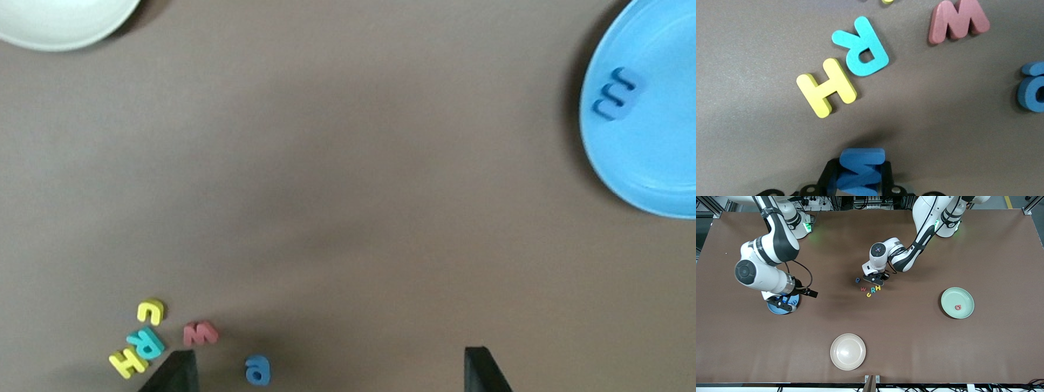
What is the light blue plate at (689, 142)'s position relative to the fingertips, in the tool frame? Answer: For the tool tip to get to the light blue plate at (689, 142), move it 27.6 cm to the right, 7.4 cm up and 20.5 cm forward.
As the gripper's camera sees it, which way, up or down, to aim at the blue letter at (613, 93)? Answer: The gripper, to aim squarely at the blue letter at (613, 93), must move in the image up.
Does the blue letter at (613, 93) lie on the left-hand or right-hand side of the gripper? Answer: To line up with the blue letter at (613, 93), the gripper must shift right.
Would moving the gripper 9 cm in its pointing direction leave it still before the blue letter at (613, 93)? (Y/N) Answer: Y
